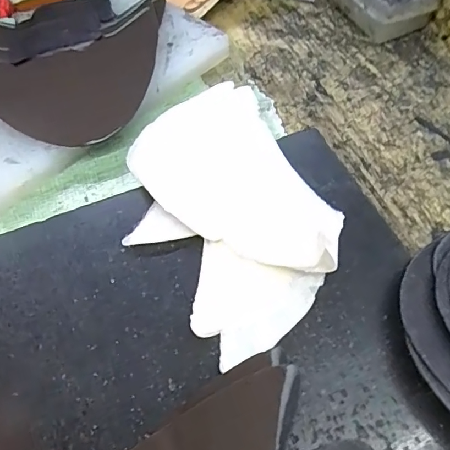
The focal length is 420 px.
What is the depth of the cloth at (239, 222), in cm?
32.2
